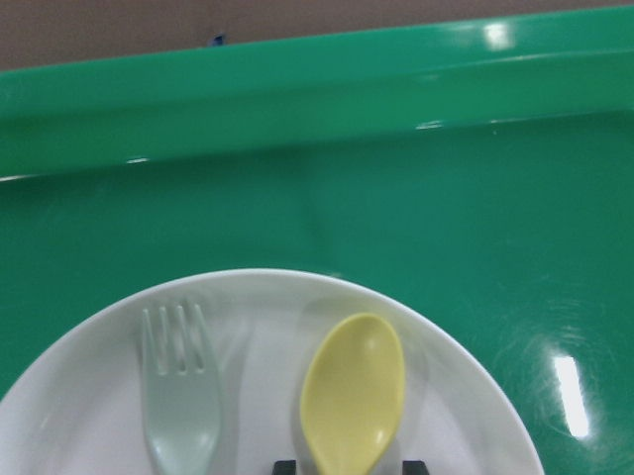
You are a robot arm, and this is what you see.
<question>What is the distance between the camera and the green tray located at (397, 199), in m?</question>
<answer>0.163 m</answer>
<question>Locate the pale grey-green fork and estimate the distance from the camera (m).</question>
<answer>(180, 395), 0.151 m</answer>
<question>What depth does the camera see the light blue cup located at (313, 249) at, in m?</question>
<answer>I'd need a view that shows the light blue cup, and this one doesn't.</answer>
<question>Along the viewing direction, how far away is the spot at (60, 217), in m?</question>
<answer>0.158 m</answer>
<question>How far away from the viewer does the tape sit, in m?</question>
<answer>I can't see the tape here.</answer>
<question>Please tell me the depth of the white plate located at (451, 395) as seen from the camera. I need it in m.</question>
<answer>0.153 m</answer>
<question>Give a pixel on the spoon, and its distance along the optical axis in m.</question>
<answer>(354, 391), 0.150 m</answer>
